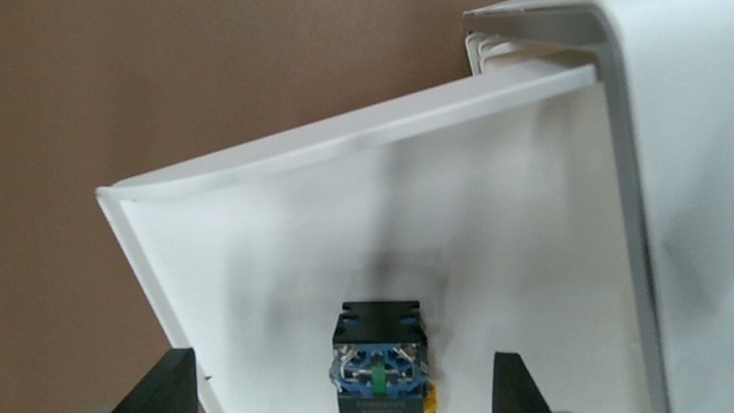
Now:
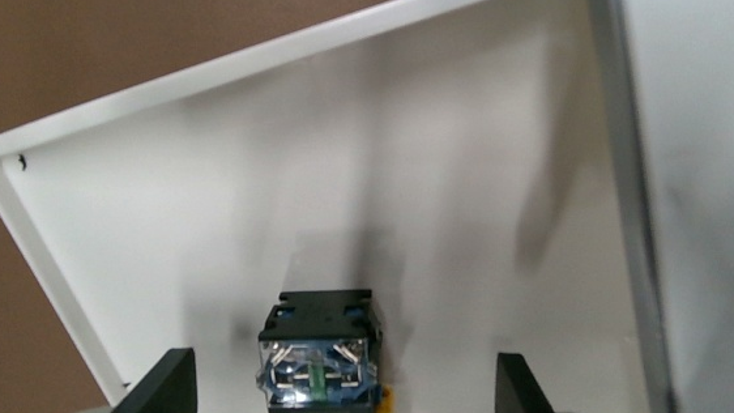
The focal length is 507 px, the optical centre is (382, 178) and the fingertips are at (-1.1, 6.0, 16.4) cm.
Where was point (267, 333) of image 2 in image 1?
[338, 337]
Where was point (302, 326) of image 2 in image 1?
[365, 331]
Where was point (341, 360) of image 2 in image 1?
[398, 359]
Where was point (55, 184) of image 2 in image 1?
[158, 212]
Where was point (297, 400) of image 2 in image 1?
[361, 392]
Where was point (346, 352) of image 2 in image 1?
[403, 353]
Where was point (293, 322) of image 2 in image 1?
[357, 328]
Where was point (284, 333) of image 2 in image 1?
[352, 338]
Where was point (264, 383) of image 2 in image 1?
[335, 378]
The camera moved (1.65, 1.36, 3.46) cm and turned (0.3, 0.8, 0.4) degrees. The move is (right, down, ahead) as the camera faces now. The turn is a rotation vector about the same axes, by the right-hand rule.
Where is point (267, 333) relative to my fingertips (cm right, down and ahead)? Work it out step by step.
Same point in image 1: (338, 337)
Lens distortion: small
Without the rotation = (338, 337) rotated by (-0.3, -0.8, -0.4) degrees = (332, 340)
Parallax in x = 332 - 267 = 65 px
Pixels from centre = 332 - 382 = -50 px
Depth = (focal length * move right - pixels from centre * move ahead) / parallax = (507 * 1.65 - (-50) * 3.46) / 65 = (836.55 - (-173)) / 65 = 1009.55 / 65 = 15.5 cm
Right of the camera = (x - centre x) * depth / focal length = (267 - 382) * 15.5 / 507 = -3.5 cm
Down from the camera = (y - centre y) * depth / focal length = (333 - 178) * 15.5 / 507 = 4.7 cm
From the fingertips = (right, down, depth) - fingertips = (-3.5, 4.7, 15.5) - (-1.1, 6.0, 16.4) = (-2.4, -1.3, -0.9) cm
Between the fingers? maybe
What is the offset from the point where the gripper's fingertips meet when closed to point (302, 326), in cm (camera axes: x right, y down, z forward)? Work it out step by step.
Same point in image 1: (365, 331)
Lens distortion: small
Without the rotation = (365, 331) rotated by (-0.3, -0.8, -0.4) degrees = (359, 334)
Parallax in x = 359 - 302 = 57 px
Pixels from centre = 359 - 382 = -23 px
Depth = (focal length * move right - pixels from centre * move ahead) / parallax = (507 * 1.65 - (-23) * 3.46) / 57 = (836.55 - (-79.58)) / 57 = 916.13 / 57 = 16.1 cm
Right of the camera = (x - centre x) * depth / focal length = (302 - 382) * 16.1 / 507 = -2.5 cm
Down from the camera = (y - centre y) * depth / focal length = (326 - 178) * 16.1 / 507 = 4.7 cm
From the fingertips = (right, down, depth) - fingertips = (-2.5, 4.7, 16.1) - (-1.1, 6.0, 16.4) = (-1.4, -1.3, -0.3) cm
Between the fingers? maybe
